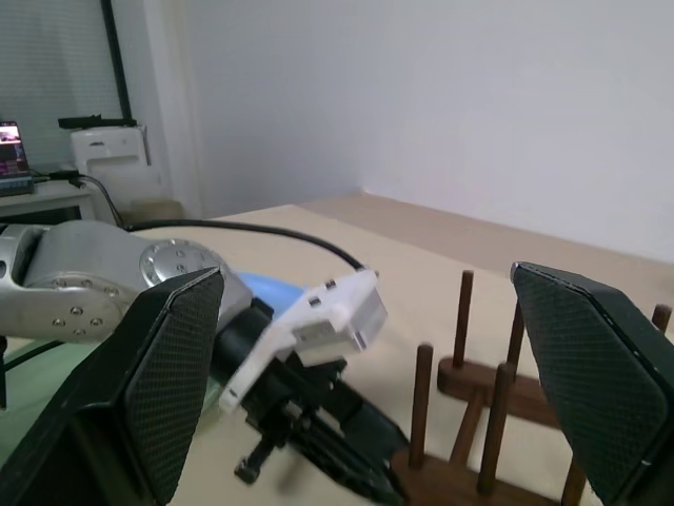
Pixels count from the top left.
<question>Would point (423, 380) be more than 410mm from the camera in this shot?
[A] No
[B] Yes</question>
<answer>A</answer>
<question>Determine whether point (350, 320) is positioned at a distance of less than 300mm from the camera.
[A] Yes
[B] No</question>
<answer>A</answer>
<question>What's the camera's distance to point (538, 318)?
[A] 44mm
[B] 186mm
[C] 22mm
[D] 91mm</question>
<answer>D</answer>
<question>Give an estimate of the distance between point (383, 198) and point (350, 320).
[A] 1112mm
[B] 525mm
[C] 764mm</question>
<answer>C</answer>
<question>I need to know if point (383, 198) is closer than 2000mm to the camera.
[A] No
[B] Yes</question>
<answer>B</answer>
<question>Distance, point (167, 422) to point (423, 380)?
[A] 57mm
[B] 98mm
[C] 291mm
[D] 169mm</question>
<answer>D</answer>
<question>What's the distance from my viewpoint to point (204, 327)?
[A] 36mm
[B] 89mm
[C] 57mm
[D] 141mm</question>
<answer>B</answer>
<question>Could you estimate how far point (167, 422) is from the camera?
[A] 110mm
[B] 69mm</question>
<answer>B</answer>
